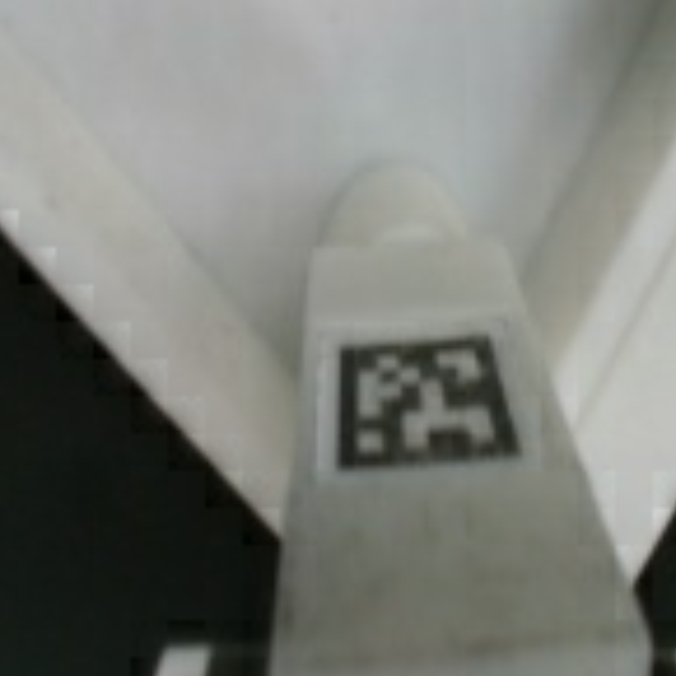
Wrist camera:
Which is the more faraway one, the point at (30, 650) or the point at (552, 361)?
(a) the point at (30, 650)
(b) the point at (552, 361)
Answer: a
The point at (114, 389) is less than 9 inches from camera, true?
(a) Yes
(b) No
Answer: a
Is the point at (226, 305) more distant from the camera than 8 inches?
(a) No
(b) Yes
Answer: a
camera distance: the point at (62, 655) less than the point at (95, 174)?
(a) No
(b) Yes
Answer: a
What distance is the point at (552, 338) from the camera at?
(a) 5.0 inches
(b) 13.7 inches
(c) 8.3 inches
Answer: a
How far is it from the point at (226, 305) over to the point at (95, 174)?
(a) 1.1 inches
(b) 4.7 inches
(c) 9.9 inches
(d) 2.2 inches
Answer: a
